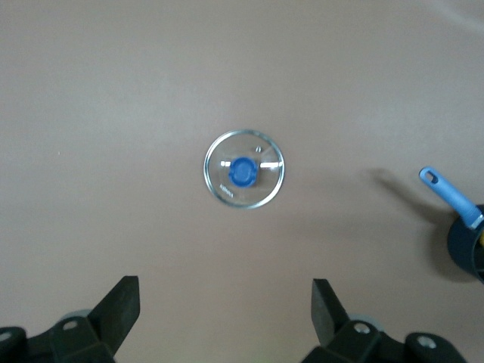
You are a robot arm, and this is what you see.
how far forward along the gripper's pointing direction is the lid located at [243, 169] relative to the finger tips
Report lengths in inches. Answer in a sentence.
The forward offset of the lid located at [243, 169] from the gripper's fingertips along the tool axis is 16.6 in.

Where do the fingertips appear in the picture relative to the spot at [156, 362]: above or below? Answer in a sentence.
In the picture, the fingertips are above the spot at [156, 362].

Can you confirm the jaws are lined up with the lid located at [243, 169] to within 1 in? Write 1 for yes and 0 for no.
0

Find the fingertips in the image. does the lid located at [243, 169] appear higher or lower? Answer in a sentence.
The lid located at [243, 169] is higher in the image.

